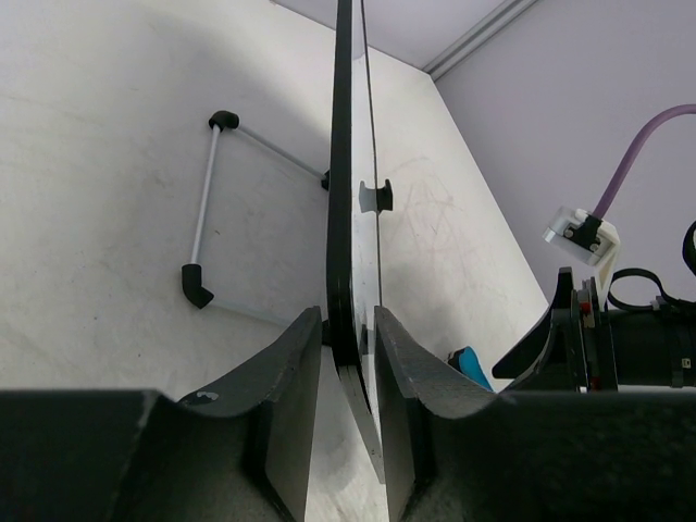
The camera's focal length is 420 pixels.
Question: Fingertips to the board at 343,163: how far in mm? Number only.
Answer: 54

